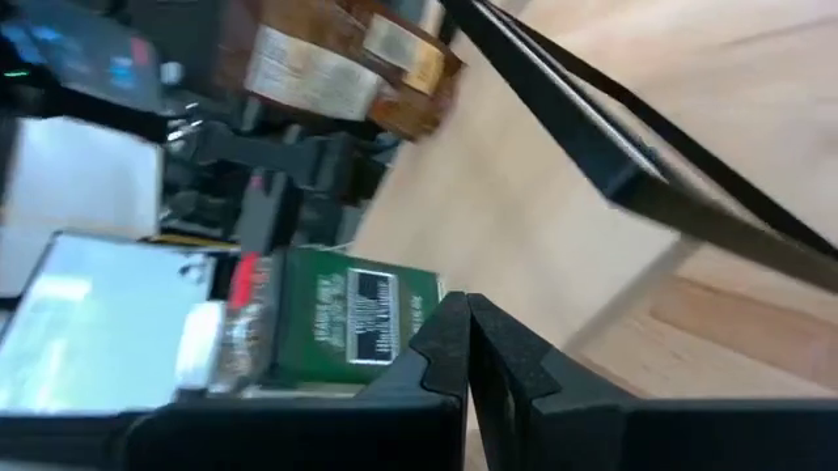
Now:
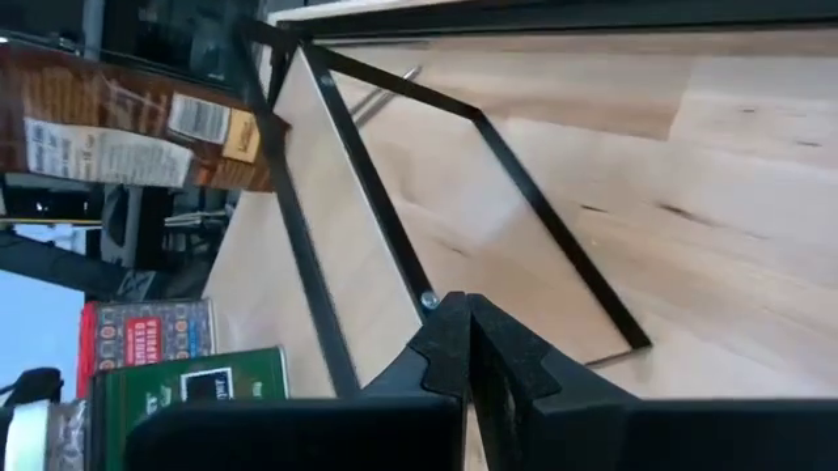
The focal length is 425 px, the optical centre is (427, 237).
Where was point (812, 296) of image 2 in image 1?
out of view
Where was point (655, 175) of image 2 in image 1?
out of view
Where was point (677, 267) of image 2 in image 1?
out of view
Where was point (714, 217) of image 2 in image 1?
out of view
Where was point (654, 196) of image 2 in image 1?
out of view
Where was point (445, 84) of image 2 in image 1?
out of view
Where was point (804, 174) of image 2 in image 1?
out of view
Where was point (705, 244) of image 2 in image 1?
out of view
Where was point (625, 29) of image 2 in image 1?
out of view
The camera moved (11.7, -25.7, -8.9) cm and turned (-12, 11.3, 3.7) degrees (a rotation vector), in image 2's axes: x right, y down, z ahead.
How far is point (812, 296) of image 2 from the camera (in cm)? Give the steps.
Same point in image 1: out of view, so can't triangulate
Depth by eye ~ 17.3 cm
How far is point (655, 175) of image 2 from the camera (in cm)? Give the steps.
Same point in image 1: out of view, so can't triangulate
Depth by eye ~ 22.1 cm
